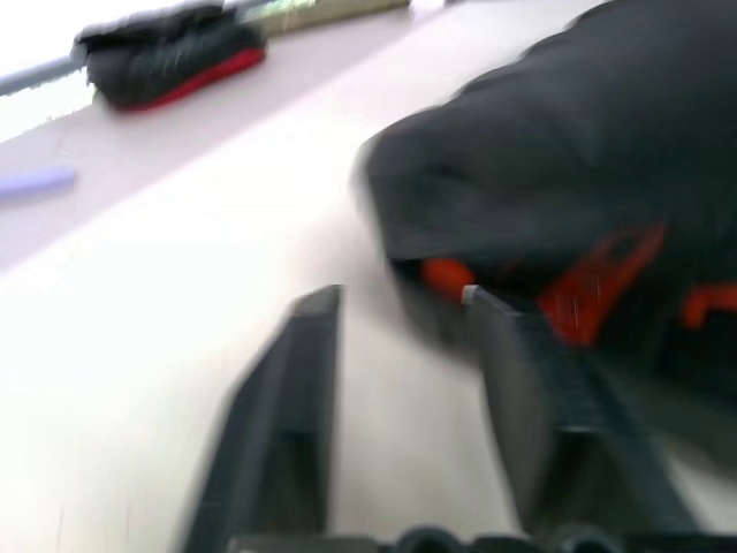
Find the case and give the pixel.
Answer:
(553, 173)

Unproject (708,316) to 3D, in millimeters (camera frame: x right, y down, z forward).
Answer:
(96, 11, 127)

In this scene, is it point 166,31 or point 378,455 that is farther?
point 166,31

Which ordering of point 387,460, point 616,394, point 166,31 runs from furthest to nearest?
point 166,31
point 387,460
point 616,394

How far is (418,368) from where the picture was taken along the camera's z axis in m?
0.137

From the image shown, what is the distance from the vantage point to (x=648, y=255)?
0.126 m

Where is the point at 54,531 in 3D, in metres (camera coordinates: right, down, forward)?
(-0.084, 0.068, 0.121)

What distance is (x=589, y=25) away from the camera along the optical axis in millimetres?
156

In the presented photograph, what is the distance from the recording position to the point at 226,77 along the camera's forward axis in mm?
520

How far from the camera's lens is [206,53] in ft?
1.578

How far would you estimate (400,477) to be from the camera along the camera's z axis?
0.109 m

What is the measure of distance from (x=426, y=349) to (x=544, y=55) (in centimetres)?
10.5

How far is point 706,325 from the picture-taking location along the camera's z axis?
0.421 feet

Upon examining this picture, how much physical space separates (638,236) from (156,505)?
0.500ft

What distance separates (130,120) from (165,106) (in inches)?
1.47

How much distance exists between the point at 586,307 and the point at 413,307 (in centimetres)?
5.2

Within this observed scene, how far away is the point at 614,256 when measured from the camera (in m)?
0.130

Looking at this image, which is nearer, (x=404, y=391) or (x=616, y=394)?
(x=616, y=394)
